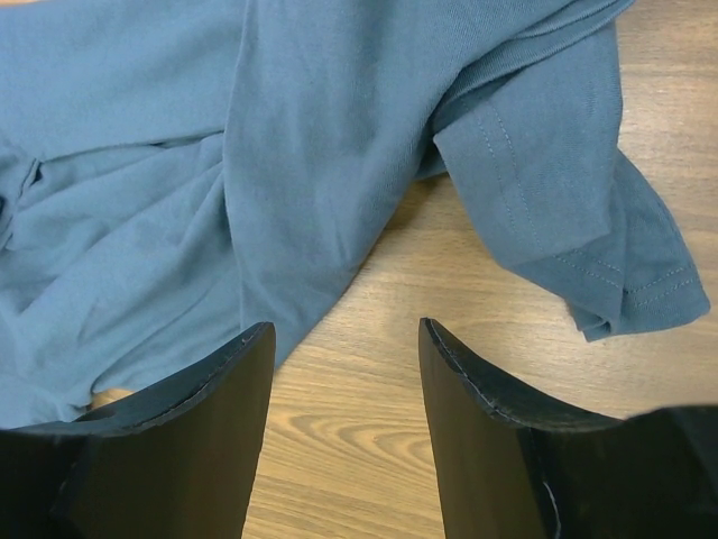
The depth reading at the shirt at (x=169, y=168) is 24.0 cm.
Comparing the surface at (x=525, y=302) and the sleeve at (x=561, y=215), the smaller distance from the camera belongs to the sleeve at (x=561, y=215).
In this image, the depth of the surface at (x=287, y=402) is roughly 26.5 cm.
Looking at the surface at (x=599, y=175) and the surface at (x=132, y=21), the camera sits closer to the surface at (x=599, y=175).
